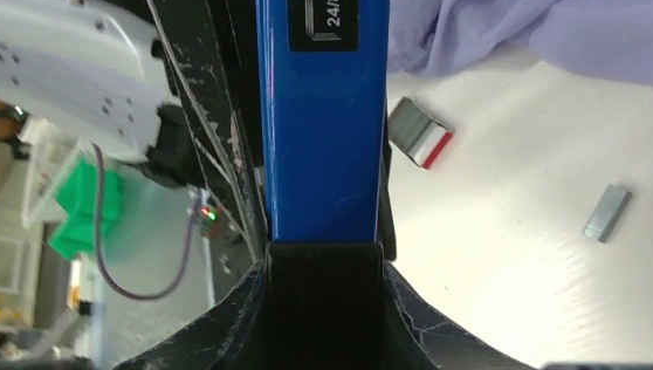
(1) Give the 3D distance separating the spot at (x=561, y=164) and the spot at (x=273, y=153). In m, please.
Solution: Approximately 0.309m.
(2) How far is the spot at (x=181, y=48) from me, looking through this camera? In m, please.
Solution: Approximately 0.186m.
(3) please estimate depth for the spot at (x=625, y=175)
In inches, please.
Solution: Approximately 12.8in.
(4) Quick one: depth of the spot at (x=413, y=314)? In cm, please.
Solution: Approximately 9.9cm.
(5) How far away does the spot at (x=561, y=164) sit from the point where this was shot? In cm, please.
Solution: Approximately 35.8cm.
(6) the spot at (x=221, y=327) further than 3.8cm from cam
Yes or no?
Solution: Yes.
